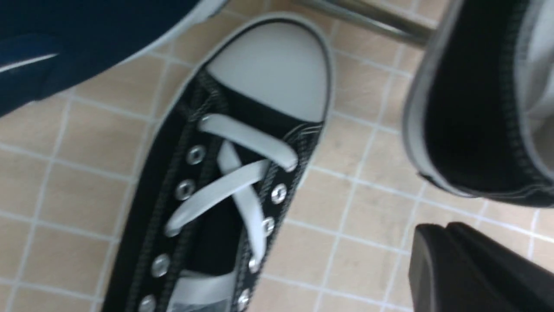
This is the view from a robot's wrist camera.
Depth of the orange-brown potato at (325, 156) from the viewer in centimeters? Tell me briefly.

I can't tell, because I don't see any orange-brown potato.

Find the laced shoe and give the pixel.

(242, 173)

